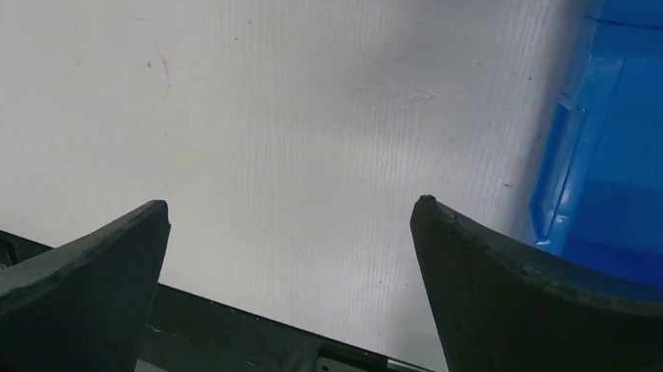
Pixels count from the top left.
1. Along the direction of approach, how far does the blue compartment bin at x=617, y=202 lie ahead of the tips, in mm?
55 millimetres
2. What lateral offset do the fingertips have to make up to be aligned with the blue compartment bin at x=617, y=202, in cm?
20.4 centimetres to the right
